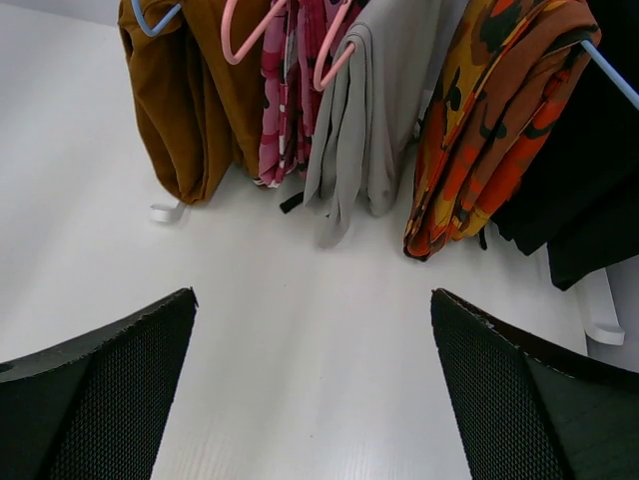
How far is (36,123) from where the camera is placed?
0.56m

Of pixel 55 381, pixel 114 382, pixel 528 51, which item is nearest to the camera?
pixel 55 381

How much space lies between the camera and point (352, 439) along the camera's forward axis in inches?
15.25

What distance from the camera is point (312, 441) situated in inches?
15.11

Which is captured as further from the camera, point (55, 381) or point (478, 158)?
point (478, 158)

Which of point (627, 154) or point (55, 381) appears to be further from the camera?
point (627, 154)

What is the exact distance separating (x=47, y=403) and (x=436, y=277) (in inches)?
17.93

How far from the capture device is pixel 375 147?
15.11 inches

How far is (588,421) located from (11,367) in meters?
0.11

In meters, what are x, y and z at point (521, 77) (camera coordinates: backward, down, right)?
(-0.275, -0.118, 0.144)

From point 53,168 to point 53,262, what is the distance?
149mm

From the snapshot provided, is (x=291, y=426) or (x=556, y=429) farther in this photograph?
(x=291, y=426)

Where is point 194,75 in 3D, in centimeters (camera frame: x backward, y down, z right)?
(-33.0, -14.3, -10.6)

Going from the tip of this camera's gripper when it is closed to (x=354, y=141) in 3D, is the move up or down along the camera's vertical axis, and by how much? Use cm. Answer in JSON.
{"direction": "up", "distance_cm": 10.7}

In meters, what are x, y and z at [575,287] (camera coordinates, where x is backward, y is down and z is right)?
(-0.489, 0.056, 0.324)

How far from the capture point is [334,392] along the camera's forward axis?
0.41 m

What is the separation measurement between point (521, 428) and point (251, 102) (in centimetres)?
35.4

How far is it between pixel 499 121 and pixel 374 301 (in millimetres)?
238

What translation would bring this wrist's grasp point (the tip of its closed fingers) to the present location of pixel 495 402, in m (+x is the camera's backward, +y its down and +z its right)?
(0.051, 0.020, 0.048)

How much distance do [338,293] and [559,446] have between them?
39.2cm

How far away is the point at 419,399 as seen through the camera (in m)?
0.41

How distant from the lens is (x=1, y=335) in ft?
1.36

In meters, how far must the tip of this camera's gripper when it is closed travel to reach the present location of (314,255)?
0.34

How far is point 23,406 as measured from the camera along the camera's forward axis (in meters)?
0.06

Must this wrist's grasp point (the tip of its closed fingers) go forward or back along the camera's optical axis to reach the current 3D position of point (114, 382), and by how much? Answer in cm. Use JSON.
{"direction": "back", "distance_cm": 5.7}

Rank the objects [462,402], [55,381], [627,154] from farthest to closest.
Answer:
[627,154]
[462,402]
[55,381]

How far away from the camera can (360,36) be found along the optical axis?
0.27 metres
